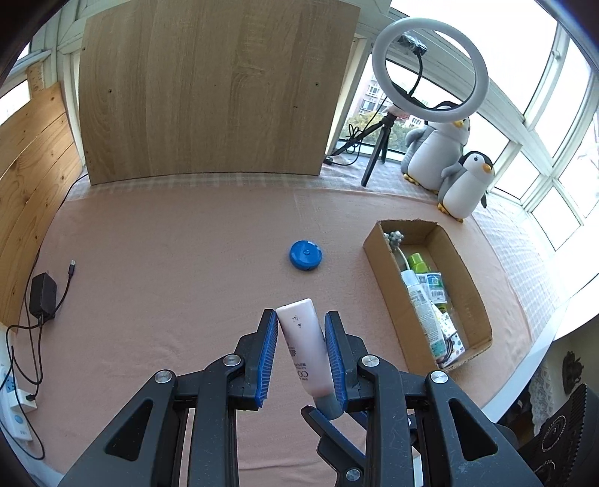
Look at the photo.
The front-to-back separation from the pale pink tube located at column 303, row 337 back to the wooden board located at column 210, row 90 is 203 mm.
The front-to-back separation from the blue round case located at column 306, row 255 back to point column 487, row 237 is 226 mm.
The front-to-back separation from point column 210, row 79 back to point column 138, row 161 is 62 mm.
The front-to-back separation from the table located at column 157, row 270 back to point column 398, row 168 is 363 mm.
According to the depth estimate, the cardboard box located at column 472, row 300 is 333 mm from the camera.
